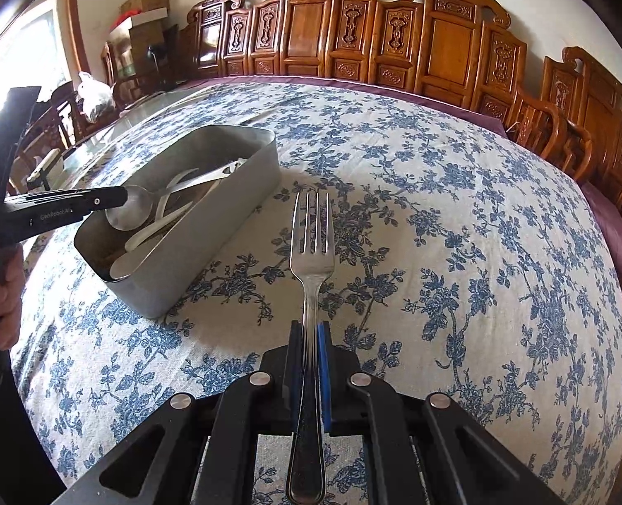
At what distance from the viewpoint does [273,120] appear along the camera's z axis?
38.7 centimetres

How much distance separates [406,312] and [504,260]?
129mm

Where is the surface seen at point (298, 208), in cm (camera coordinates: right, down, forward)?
(-0.9, -3.2, 18.3)

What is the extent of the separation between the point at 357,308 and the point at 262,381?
4.35 inches

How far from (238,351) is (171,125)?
50.3 centimetres

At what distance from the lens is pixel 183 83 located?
130.5 centimetres

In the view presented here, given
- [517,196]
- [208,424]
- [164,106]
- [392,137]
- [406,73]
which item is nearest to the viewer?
[208,424]

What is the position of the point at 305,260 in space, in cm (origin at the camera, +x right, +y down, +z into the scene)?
(-0.3, 0.5, 15.4)

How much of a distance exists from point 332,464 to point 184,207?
24.1 cm

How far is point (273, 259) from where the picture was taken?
20.2cm

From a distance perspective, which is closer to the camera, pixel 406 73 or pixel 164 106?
pixel 164 106

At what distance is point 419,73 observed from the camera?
845 mm

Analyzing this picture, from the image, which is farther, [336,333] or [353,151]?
[353,151]

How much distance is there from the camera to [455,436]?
0.048 metres

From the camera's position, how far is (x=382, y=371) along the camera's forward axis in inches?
5.69

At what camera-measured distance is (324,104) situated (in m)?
0.435

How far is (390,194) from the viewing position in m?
0.252

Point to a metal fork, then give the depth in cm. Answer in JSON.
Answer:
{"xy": [312, 264], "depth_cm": 15.2}
